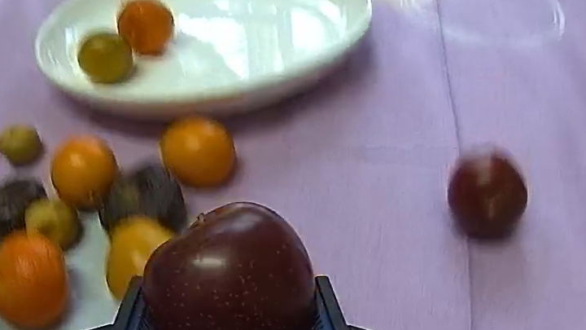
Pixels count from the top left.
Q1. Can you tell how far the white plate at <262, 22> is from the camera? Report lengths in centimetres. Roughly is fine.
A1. 39

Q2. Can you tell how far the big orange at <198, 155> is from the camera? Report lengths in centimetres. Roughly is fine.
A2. 26

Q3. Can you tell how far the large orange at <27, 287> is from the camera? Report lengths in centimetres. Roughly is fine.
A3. 20

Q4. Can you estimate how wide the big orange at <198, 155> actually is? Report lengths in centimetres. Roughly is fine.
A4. 4

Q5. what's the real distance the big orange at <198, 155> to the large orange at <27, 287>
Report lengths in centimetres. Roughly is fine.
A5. 11

